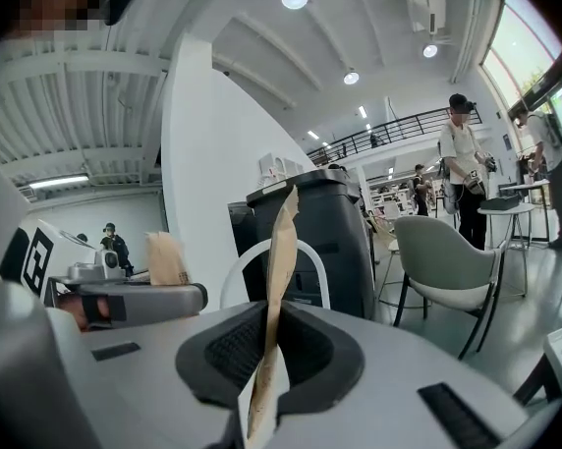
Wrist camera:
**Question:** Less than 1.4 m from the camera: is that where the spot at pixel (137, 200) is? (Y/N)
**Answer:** N.

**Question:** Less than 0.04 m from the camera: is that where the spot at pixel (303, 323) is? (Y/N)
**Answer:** N.

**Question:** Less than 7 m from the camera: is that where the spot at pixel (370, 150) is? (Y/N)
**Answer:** Y.

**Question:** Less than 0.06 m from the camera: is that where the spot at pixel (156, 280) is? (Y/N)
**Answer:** N.

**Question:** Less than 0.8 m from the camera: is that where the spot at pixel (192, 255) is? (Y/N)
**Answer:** Y.

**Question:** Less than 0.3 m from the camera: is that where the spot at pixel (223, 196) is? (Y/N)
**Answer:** N.

